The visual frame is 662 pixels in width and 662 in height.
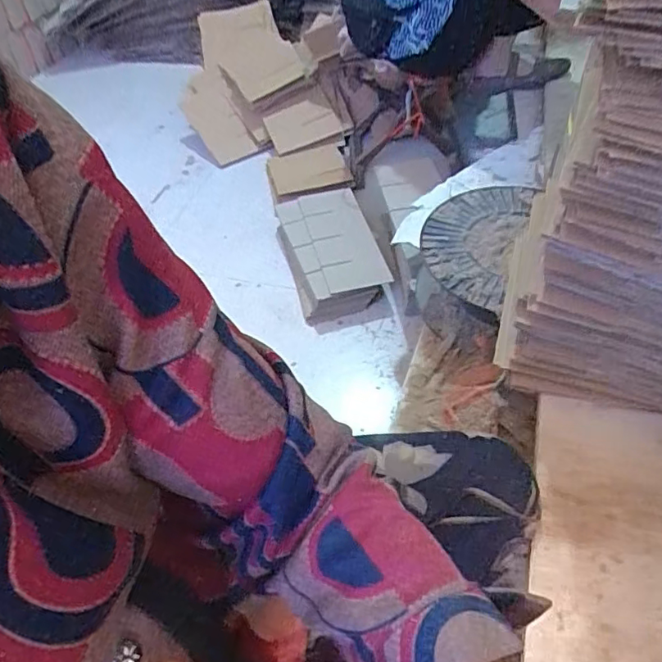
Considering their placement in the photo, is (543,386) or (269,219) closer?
(543,386)

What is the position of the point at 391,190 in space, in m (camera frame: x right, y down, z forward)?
(0.126, -0.295, 1.135)

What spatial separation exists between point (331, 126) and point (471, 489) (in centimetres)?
116.5

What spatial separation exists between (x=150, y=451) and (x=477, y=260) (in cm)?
54.0

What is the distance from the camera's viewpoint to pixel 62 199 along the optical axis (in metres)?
0.187

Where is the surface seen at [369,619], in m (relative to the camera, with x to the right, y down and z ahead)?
(0.018, 0.134, 0.251)

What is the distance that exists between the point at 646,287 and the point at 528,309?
0.319 feet

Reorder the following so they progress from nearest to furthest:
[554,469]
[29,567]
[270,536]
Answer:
[29,567]
[270,536]
[554,469]

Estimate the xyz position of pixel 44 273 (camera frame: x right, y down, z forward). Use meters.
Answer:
(-0.090, -0.018, 0.171)

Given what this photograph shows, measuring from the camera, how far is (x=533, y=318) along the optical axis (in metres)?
0.511

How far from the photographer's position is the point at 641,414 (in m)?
0.537

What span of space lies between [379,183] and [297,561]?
99.1cm

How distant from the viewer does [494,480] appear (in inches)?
18.05

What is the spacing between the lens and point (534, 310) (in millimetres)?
501

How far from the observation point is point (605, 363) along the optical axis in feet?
1.702

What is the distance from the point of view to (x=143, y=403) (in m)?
0.226

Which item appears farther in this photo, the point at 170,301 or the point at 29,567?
the point at 170,301

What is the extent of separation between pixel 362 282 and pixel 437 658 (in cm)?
85.7

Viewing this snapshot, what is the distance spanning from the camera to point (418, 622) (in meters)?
0.242

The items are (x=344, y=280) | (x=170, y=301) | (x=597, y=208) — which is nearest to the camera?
(x=170, y=301)

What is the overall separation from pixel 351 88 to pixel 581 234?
951 millimetres

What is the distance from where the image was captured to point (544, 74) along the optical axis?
1.193 meters

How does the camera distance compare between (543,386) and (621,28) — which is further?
(543,386)
